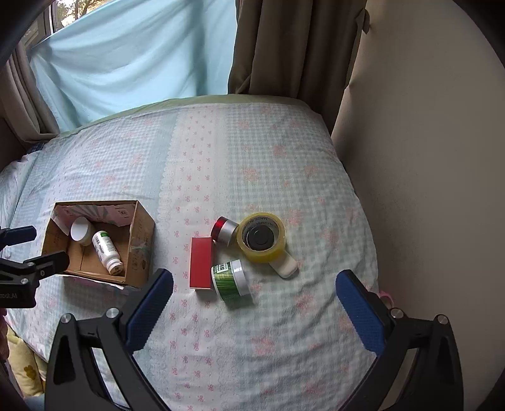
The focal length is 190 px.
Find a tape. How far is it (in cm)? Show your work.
Pixel: (260, 233)
Opposite edges: (253, 214), (272, 267)
Size in the image = sqrt((272 - 253)^2 + (267 - 214)^2) = 56 px
Real size ≈ 11.4 cm
Distance from the camera = focal length * real size / size in the image = 190 * 11.4 / 56 = 38.7 cm
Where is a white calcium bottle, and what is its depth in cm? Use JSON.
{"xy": [109, 257], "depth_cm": 32.5}
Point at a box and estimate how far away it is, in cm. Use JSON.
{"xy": [135, 257], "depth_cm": 30.7}
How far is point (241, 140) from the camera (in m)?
0.537
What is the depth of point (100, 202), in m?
0.324
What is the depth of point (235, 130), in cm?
55.7
